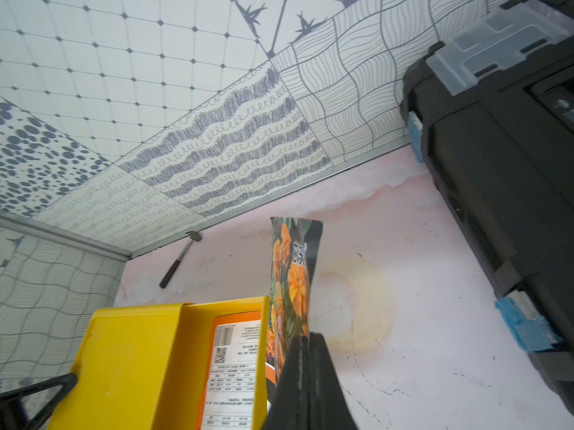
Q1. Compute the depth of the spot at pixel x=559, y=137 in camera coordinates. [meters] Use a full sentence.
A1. The distance between the lens and the spot at pixel x=559, y=137 is 0.20 meters.

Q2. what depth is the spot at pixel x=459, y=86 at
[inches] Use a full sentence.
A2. The camera sees the spot at pixel x=459, y=86 at a depth of 11 inches.

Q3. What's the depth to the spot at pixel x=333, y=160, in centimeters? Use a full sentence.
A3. The spot at pixel x=333, y=160 has a depth from the camera of 57 centimeters.

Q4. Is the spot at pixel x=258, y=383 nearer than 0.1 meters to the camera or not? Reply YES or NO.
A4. NO

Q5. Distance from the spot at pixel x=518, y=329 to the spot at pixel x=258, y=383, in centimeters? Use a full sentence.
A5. The Euclidean distance from the spot at pixel x=258, y=383 to the spot at pixel x=518, y=329 measures 27 centimeters.

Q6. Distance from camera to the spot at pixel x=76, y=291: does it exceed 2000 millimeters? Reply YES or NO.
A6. NO

